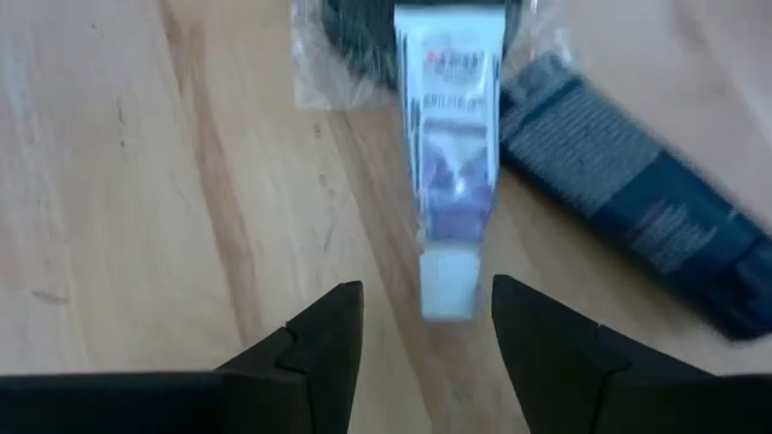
Select true or false: the small white tube near <449, 157> is to the left of the dark navy tube near <638, 206>.
A) false
B) true
B)
To correct an aim that landed on the dark navy tube near <638, 206> when the small white tube near <449, 157> was the target, which way in the image should it move, left or right?
A) left
B) right
A)
